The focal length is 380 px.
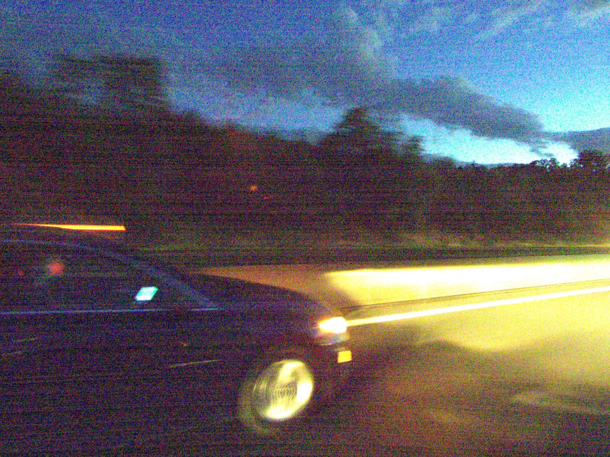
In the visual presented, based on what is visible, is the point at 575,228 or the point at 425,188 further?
the point at 575,228

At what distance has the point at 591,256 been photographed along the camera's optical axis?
14099 mm

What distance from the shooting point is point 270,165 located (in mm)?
32399

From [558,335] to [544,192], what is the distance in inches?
3199

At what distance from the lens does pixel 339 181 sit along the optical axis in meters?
42.8

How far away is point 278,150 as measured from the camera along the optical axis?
3736 cm

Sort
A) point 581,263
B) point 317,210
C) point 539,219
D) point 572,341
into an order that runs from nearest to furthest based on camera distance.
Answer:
1. point 572,341
2. point 581,263
3. point 317,210
4. point 539,219

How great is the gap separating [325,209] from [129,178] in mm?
17436

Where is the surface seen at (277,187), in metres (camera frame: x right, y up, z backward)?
(-2.81, 4.04, -38.09)

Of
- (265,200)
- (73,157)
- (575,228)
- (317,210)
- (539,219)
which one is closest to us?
(73,157)

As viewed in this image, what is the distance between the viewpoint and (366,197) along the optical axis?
40947mm

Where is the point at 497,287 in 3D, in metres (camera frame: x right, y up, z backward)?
(5.20, -1.54, -10.47)

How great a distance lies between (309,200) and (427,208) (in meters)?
17.0

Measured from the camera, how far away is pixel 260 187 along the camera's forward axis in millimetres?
32387

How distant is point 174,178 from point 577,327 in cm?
3061

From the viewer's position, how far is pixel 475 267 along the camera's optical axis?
10283mm

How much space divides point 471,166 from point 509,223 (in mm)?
15864

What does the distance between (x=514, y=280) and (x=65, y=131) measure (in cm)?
2623

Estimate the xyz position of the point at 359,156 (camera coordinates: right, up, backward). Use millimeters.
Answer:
(7042, 8990, -49158)

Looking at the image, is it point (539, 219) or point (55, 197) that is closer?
point (55, 197)

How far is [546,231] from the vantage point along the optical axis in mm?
60812

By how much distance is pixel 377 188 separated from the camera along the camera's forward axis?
140ft

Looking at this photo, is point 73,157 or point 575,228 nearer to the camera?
point 73,157
